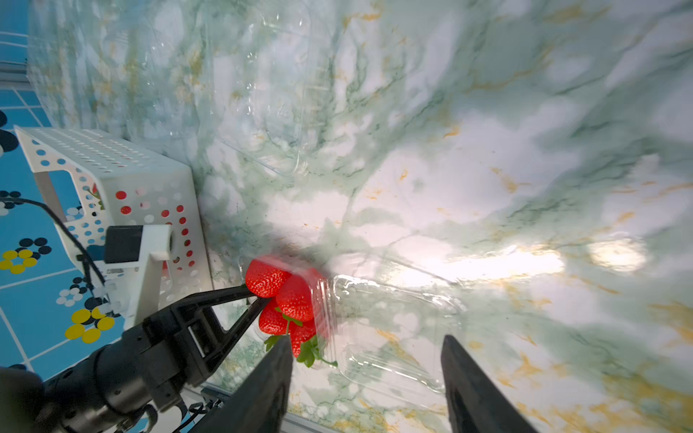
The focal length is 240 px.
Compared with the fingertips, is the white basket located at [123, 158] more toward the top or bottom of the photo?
Top.
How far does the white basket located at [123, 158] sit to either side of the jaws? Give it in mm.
Left by 257 mm.
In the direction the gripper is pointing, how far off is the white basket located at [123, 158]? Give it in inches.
About 7.7 in.
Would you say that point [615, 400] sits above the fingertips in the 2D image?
No.
